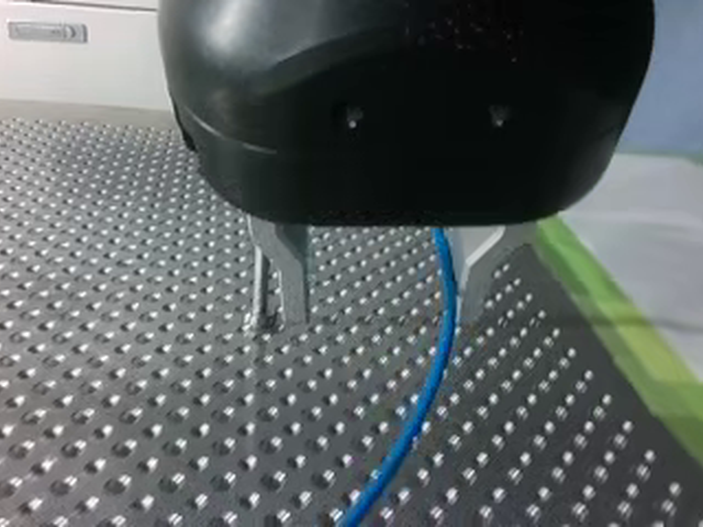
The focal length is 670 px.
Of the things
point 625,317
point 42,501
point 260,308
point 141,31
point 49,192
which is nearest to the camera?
point 42,501

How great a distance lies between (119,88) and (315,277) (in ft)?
2.77

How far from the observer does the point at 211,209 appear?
498 millimetres

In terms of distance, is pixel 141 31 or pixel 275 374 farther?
pixel 141 31

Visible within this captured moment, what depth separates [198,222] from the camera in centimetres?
47.4

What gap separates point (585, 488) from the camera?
286 mm

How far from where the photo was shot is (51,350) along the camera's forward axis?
0.33 m

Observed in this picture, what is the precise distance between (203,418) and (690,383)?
260mm

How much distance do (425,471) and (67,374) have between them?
173 mm

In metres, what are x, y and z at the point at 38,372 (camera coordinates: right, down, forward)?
(-0.148, 0.051, 0.310)

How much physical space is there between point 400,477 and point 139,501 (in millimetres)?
105

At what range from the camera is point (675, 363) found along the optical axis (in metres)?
0.38

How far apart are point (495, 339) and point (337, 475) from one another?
0.15m

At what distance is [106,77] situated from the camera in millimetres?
1110

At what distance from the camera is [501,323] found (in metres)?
0.40

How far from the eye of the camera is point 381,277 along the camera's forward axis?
1.418ft

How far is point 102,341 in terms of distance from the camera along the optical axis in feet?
1.12

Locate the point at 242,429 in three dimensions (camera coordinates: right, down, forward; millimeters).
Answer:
(-48, 73, 292)

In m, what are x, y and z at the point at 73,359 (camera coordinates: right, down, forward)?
(-0.136, 0.047, 0.321)

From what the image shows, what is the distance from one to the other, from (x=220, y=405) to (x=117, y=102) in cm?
95.1

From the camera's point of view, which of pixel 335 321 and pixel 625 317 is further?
pixel 625 317

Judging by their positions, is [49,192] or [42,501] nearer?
[42,501]

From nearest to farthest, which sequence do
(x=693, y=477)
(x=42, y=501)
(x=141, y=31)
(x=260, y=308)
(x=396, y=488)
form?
(x=42, y=501) < (x=396, y=488) < (x=693, y=477) < (x=260, y=308) < (x=141, y=31)
